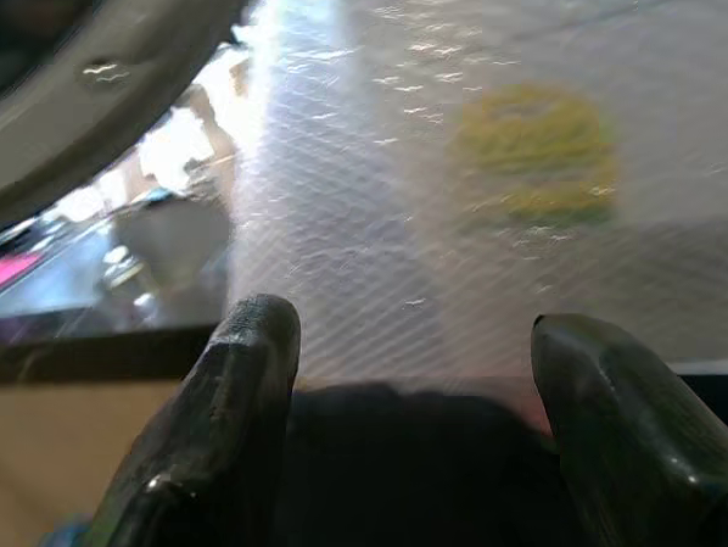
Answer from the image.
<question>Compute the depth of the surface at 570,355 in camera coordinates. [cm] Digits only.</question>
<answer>8.0</answer>
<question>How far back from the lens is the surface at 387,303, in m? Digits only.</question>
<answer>0.251</answer>
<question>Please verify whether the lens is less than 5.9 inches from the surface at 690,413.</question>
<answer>yep</answer>
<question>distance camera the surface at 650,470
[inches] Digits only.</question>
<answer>2.3</answer>
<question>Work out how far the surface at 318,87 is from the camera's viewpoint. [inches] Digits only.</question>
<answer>8.5</answer>
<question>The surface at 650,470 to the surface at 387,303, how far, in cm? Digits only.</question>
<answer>19.4</answer>
